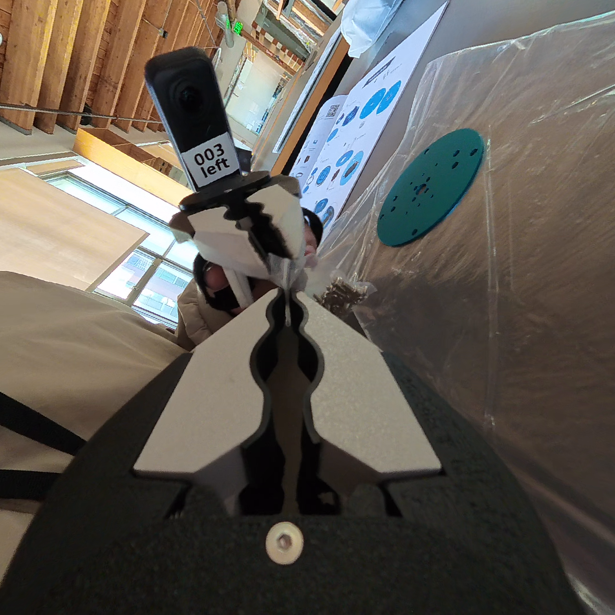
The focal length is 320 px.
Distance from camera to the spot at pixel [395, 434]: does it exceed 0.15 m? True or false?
false
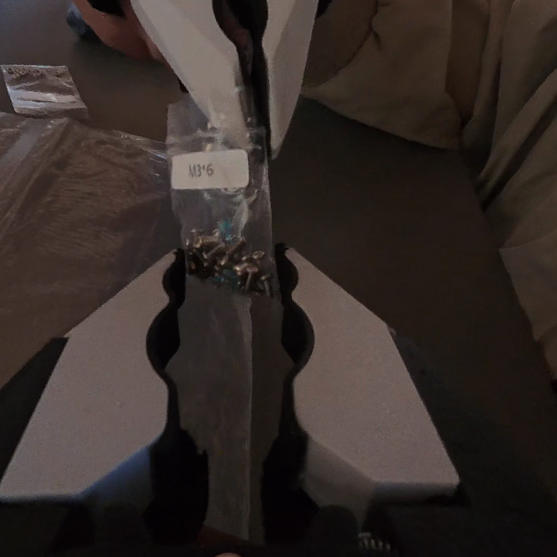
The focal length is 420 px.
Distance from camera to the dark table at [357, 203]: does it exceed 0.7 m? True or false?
false
